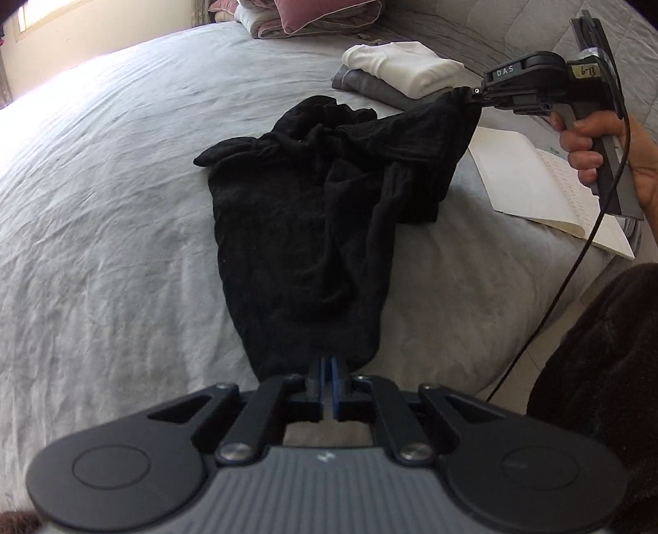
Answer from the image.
In this image, the depth of the surface at (136, 344) is roughly 19.8 centimeters.
Between the surface at (440, 346) and the surface at (542, 251), the one lying at greater depth is the surface at (542, 251).
The camera is separated from the surface at (320, 504) by 4.4 centimeters.
The distance between the lens and the surface at (208, 413) is 7.4 centimeters.
By my estimate, the surface at (273, 201) is 28.6 centimeters from the camera.
The surface at (390, 141) has a depth from the camera of 27.6 centimeters.
As the crow flies, the surface at (136, 344) to the surface at (320, 504) is 20.9 centimeters.
